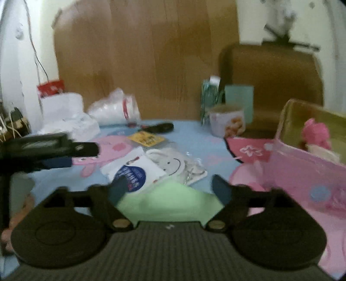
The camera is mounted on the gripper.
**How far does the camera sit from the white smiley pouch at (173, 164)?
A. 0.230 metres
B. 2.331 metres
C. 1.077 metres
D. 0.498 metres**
A. 0.230 metres

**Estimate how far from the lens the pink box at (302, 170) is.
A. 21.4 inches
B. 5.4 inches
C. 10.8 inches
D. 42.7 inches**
B. 5.4 inches

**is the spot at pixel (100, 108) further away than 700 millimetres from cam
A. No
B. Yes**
A. No

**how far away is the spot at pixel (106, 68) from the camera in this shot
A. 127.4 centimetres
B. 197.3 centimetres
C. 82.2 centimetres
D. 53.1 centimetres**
D. 53.1 centimetres

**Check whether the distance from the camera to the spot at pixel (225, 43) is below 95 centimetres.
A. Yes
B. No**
A. Yes

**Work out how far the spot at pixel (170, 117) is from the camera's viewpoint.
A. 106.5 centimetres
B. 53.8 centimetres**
B. 53.8 centimetres

